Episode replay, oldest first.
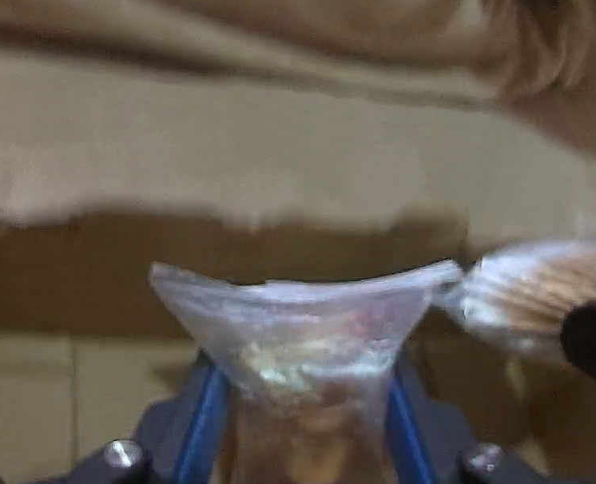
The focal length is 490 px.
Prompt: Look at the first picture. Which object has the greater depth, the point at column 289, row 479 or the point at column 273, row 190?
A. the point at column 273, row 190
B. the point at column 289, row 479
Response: A

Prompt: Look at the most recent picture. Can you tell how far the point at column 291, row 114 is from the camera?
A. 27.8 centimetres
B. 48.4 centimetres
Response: A

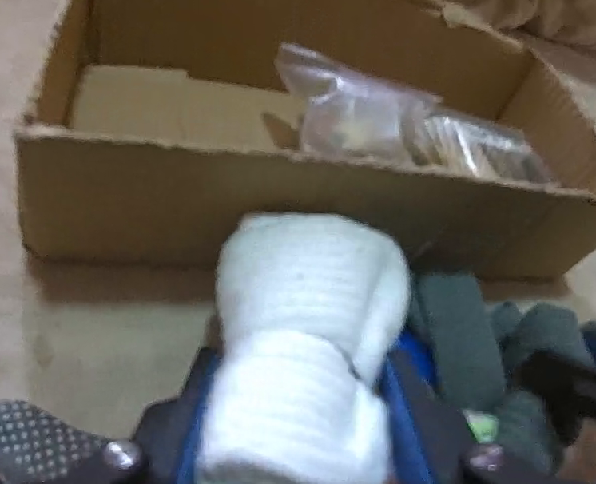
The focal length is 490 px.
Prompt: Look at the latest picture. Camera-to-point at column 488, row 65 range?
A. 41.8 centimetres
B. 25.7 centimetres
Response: B

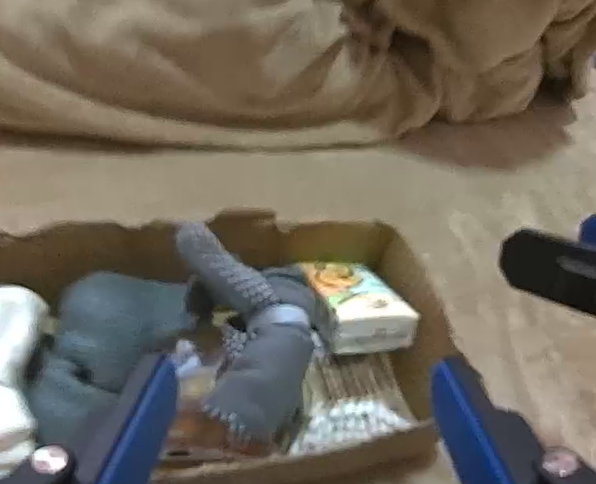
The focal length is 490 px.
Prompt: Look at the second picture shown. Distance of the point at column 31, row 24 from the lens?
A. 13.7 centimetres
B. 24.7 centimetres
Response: B

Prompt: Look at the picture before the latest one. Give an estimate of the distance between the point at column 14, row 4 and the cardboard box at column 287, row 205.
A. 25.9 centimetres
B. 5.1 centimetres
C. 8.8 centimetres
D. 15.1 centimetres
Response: A

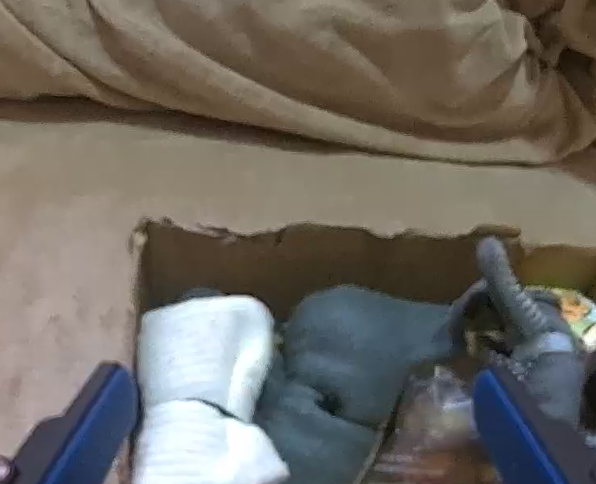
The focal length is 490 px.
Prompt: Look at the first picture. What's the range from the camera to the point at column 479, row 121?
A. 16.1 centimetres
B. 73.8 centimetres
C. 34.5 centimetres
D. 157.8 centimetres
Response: C

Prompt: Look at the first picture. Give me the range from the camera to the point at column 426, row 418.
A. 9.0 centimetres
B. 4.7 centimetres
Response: A

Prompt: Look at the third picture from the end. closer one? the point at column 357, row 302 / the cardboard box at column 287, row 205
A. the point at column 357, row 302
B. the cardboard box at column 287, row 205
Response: A

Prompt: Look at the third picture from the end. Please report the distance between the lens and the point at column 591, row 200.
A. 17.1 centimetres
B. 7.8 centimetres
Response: A

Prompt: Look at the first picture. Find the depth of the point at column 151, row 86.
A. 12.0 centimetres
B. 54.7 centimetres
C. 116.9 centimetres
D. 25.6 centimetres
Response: D

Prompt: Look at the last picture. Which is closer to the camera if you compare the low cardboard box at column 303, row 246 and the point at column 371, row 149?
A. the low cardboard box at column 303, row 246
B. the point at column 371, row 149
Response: A

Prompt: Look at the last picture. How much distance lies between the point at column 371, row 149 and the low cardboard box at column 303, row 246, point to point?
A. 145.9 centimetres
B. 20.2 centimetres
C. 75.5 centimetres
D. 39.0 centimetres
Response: B

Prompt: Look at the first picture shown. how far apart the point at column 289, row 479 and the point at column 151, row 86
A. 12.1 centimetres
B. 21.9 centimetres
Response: B

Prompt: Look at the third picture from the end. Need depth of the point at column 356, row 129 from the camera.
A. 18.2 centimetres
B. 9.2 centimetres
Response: A

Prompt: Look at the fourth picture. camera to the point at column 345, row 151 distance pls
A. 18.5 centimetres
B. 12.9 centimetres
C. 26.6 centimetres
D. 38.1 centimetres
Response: D

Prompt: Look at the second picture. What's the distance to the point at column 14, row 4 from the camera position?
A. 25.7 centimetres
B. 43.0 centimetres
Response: A

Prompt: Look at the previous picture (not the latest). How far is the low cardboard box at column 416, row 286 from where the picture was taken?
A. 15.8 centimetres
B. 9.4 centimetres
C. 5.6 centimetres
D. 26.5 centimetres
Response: D

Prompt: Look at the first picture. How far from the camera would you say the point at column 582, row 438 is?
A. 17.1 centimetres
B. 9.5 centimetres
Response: A

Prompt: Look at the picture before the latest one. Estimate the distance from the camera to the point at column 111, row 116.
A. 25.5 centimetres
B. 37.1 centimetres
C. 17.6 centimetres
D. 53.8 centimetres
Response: B

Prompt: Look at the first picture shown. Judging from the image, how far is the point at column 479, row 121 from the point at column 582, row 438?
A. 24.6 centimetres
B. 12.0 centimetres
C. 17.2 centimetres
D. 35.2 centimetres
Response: A

